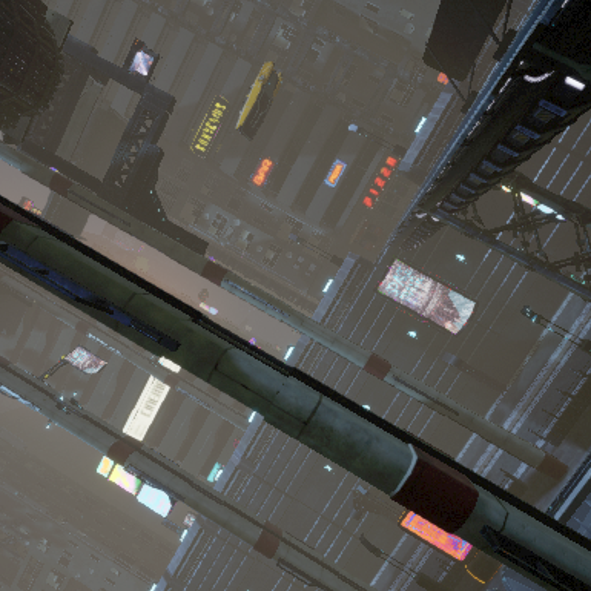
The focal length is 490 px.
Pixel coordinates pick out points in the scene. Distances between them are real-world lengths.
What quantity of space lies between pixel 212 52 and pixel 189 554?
43659 millimetres

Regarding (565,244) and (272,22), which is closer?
(565,244)

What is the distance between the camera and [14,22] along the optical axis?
62.7ft

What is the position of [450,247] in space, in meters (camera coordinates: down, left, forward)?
(-2.98, -10.50, 35.55)

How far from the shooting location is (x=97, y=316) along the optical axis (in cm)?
823

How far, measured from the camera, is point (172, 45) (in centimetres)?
4759

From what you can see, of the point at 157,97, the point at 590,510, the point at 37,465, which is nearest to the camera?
the point at 590,510

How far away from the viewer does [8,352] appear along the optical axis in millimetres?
50615

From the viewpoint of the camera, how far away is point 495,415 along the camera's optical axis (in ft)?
110

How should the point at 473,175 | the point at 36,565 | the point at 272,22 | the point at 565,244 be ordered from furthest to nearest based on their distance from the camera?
the point at 36,565, the point at 272,22, the point at 565,244, the point at 473,175

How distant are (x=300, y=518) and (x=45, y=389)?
21158 millimetres

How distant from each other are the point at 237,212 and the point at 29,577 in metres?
50.2

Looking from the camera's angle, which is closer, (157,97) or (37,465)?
(157,97)

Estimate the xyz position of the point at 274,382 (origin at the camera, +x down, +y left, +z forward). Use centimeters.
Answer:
(147, 37, 795)

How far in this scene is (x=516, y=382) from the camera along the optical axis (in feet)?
110

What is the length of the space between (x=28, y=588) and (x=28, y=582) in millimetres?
812

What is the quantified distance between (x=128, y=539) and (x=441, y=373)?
152 feet

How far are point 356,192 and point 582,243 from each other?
81.7 feet

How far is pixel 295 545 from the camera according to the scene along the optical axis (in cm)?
2408

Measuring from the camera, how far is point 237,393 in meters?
7.96

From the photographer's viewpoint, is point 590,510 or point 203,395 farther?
point 203,395

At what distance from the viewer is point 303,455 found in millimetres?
35821

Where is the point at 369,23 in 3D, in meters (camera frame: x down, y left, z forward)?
(-24.59, -6.53, 50.52)
